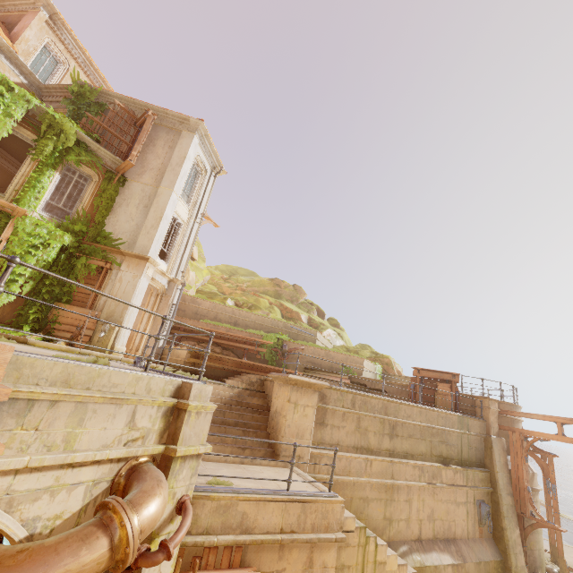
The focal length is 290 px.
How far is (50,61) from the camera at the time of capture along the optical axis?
54.3 ft

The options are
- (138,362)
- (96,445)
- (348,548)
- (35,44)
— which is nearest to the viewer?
(96,445)

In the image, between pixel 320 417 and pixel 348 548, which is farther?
pixel 320 417

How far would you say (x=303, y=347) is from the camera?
18.0 meters

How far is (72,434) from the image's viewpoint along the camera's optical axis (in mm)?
3514

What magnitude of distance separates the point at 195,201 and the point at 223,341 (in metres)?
8.56

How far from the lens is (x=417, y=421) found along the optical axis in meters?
12.0

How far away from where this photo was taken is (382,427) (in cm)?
1115

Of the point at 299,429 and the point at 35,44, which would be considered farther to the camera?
the point at 35,44

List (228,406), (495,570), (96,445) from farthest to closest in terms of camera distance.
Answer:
(495,570)
(228,406)
(96,445)

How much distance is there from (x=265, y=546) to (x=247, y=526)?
570 millimetres

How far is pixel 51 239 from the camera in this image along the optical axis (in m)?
11.9

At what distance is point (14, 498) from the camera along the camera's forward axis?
3039 millimetres

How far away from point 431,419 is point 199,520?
10755 millimetres

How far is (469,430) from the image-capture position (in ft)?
43.8

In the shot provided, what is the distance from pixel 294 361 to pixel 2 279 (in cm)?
1617

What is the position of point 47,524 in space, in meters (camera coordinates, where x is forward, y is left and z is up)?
(3.29, 2.74, -2.73)

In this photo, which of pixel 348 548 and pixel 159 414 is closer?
pixel 159 414

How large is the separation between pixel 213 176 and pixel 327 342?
49.8 feet

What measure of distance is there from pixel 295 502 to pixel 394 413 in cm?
683

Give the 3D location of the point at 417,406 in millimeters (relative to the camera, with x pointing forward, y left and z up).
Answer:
(12172, -5572, -5116)

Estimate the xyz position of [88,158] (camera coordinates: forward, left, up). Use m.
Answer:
(13.34, 9.23, 5.98)

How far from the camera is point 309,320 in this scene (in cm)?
3005
